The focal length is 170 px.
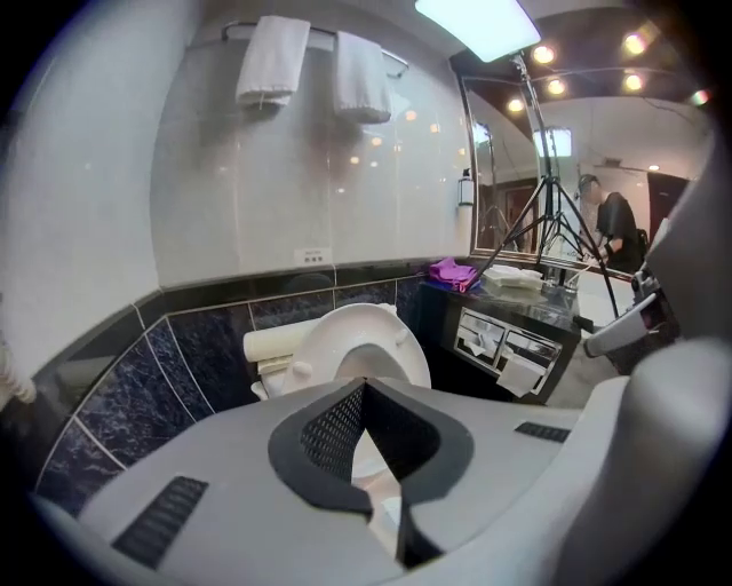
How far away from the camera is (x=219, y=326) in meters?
0.365

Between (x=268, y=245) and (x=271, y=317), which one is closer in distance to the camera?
(x=268, y=245)

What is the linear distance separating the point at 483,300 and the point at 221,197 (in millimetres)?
736

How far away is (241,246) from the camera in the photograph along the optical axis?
352 mm

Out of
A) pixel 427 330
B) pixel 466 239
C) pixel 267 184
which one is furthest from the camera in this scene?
pixel 466 239

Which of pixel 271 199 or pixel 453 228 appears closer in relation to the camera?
pixel 271 199

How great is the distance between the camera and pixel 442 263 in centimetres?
64.9

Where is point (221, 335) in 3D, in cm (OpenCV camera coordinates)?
(-36.9, 11.9, 37.2)

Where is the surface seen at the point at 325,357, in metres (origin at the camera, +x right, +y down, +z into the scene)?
(-0.064, 0.118, 0.288)

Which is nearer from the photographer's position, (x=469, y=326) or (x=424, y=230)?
(x=469, y=326)

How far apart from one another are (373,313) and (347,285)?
0.190 m

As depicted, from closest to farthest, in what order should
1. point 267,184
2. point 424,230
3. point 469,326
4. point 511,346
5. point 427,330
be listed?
point 267,184, point 511,346, point 469,326, point 424,230, point 427,330

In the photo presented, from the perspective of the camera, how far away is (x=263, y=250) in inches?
14.92

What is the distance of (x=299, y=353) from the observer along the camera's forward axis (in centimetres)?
27.8

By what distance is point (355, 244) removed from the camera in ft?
1.605

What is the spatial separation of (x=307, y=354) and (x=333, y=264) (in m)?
0.263

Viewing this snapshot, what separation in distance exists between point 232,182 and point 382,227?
42.1 cm

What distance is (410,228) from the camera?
56.8cm

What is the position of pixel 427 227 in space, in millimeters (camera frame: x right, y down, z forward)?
(244, -239, 604)

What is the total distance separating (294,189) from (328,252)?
0.184m

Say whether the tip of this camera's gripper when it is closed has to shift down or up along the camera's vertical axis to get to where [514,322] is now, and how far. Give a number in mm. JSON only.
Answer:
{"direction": "down", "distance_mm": 31}

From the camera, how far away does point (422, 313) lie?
0.681 meters

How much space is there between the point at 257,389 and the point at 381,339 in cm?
31.6

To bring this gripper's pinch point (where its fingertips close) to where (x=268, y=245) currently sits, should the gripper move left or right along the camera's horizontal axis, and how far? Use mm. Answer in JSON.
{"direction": "left", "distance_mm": 235}

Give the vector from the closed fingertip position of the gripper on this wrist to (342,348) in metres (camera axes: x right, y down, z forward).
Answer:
(-0.043, 0.050, 0.190)

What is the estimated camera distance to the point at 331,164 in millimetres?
394

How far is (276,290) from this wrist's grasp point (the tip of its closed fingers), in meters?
0.386
